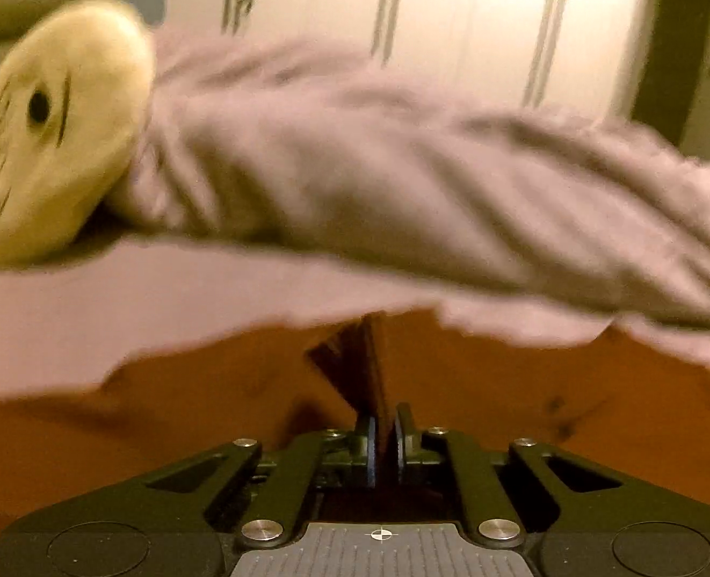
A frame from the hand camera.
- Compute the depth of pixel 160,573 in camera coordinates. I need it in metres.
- 0.044 m
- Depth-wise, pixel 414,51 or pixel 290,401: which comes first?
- pixel 290,401
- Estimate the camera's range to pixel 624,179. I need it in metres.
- 0.357 m
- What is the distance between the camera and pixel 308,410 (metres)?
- 0.215 m
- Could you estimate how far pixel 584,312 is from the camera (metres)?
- 0.342 m
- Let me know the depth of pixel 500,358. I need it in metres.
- 0.276 m
